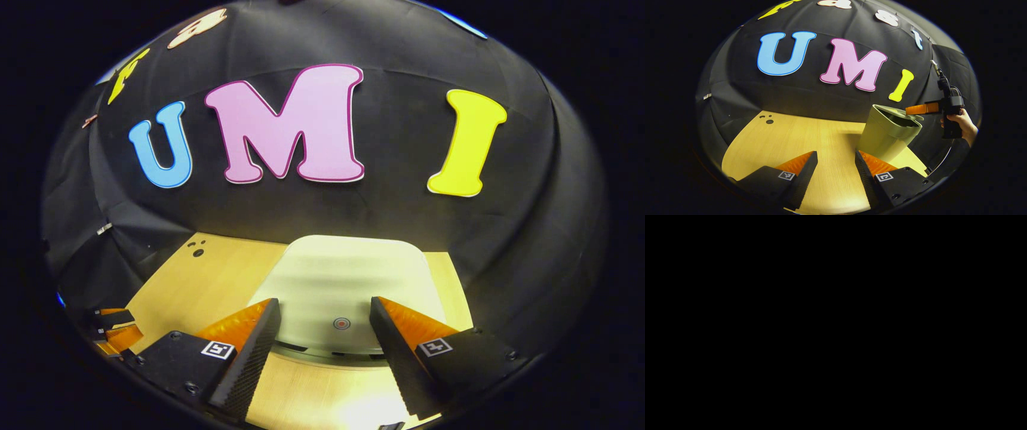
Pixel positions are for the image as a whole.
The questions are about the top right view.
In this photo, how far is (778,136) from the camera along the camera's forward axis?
421 millimetres

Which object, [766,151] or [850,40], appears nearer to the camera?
[766,151]

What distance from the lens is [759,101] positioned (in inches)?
20.58

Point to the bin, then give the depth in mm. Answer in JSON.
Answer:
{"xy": [888, 136], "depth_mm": 274}

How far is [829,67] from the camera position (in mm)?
466

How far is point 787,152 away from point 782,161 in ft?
0.204

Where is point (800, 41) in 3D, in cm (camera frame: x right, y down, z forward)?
(-17.9, -40.2, 34.3)

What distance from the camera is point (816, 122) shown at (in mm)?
637

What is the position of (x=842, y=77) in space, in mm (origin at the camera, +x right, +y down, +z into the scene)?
(41, -213, 509)

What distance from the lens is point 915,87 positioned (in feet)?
1.939

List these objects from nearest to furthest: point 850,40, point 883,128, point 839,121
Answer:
point 883,128 < point 850,40 < point 839,121

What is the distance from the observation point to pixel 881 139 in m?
0.296

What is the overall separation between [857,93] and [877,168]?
21.38 inches

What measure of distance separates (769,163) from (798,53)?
0.592 metres

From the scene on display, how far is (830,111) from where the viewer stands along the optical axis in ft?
2.101

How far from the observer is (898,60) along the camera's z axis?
466mm

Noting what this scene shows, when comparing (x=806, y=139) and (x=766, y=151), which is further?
(x=806, y=139)

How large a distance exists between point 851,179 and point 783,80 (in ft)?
2.142

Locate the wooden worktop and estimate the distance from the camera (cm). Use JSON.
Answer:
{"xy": [811, 140], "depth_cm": 46.3}
